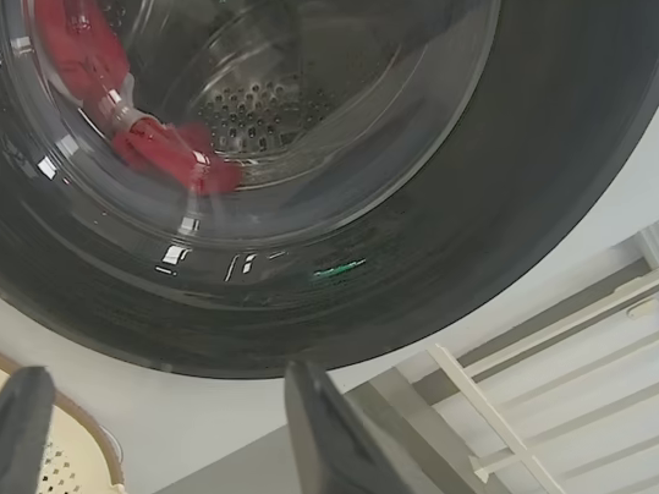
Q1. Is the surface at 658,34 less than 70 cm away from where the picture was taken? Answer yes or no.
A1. Yes

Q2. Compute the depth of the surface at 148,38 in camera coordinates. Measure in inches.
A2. Approximately 17.4 in.

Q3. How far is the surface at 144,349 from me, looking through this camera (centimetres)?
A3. It's roughly 42.0 cm from the lens.

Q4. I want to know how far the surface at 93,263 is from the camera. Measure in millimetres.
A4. Close to 391 mm.

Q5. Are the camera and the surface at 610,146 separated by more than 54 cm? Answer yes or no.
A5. No

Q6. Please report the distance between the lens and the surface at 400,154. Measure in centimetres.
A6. Somewhere near 41.6 cm.

